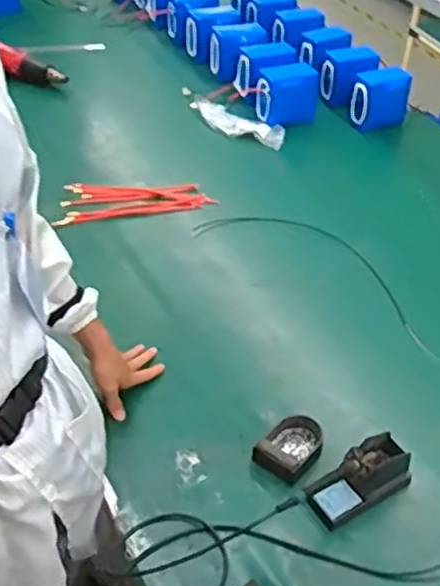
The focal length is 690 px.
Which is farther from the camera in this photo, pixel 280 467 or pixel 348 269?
pixel 348 269

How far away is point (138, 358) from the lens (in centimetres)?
112.2

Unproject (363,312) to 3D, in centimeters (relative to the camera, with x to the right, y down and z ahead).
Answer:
(28.0, 3.9, 131.7)

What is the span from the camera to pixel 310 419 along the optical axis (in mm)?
1029

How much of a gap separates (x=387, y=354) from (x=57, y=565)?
0.673m

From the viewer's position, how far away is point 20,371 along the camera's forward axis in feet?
2.397

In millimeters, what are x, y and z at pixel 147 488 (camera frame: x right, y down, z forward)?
(-94, 266, 966)

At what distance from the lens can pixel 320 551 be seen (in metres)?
0.895

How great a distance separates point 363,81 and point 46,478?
50.13 inches

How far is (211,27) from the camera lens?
6.337ft

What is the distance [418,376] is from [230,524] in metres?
0.446

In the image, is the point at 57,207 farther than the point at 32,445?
Yes

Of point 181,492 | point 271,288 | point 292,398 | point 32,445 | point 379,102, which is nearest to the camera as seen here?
point 32,445

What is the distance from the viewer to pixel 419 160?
166.5cm

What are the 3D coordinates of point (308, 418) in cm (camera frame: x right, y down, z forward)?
(13.5, 18.9, 103.0)

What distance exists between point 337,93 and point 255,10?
417mm

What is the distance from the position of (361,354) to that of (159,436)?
0.404 meters

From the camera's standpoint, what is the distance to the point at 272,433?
3.339 feet

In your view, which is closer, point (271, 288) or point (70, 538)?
point (70, 538)

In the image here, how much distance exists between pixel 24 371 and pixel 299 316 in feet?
2.163

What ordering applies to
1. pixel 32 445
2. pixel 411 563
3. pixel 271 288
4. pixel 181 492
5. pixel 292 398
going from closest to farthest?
1. pixel 32 445
2. pixel 411 563
3. pixel 181 492
4. pixel 292 398
5. pixel 271 288

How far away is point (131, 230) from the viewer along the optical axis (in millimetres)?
1436

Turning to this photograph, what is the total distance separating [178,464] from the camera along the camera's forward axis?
990 mm
